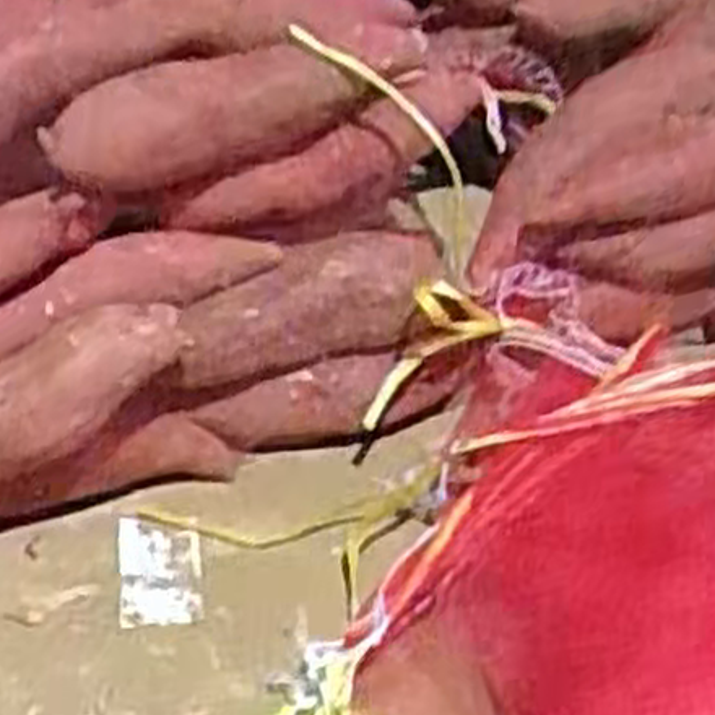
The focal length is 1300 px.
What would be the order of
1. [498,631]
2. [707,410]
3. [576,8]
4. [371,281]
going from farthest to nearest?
[576,8]
[371,281]
[707,410]
[498,631]

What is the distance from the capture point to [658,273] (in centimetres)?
68.5

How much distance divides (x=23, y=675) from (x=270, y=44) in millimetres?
303

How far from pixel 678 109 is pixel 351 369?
211 millimetres

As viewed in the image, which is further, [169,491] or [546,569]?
[169,491]

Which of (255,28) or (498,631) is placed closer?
(498,631)

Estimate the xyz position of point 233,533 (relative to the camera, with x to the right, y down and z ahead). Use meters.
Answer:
(-0.061, 0.086, 0.631)

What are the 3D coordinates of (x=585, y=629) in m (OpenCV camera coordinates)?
(0.086, 0.103, 0.493)

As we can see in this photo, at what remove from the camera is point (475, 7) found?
773 millimetres

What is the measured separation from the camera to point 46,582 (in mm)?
606

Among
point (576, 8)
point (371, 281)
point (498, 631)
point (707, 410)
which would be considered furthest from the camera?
point (576, 8)

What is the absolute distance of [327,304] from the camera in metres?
0.63

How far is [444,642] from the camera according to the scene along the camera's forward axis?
0.53 meters

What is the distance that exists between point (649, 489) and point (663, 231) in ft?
0.60

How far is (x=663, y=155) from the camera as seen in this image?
0.65 meters

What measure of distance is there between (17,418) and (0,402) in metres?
0.01

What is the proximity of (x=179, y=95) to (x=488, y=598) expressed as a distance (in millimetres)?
257

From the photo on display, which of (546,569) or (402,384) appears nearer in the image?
(546,569)

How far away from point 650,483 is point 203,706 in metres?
0.21

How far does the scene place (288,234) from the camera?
642 mm

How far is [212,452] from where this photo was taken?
0.65 metres

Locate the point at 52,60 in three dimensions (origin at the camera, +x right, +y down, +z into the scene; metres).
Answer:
(-0.130, -0.125, 0.561)

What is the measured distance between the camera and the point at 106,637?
58.5 centimetres
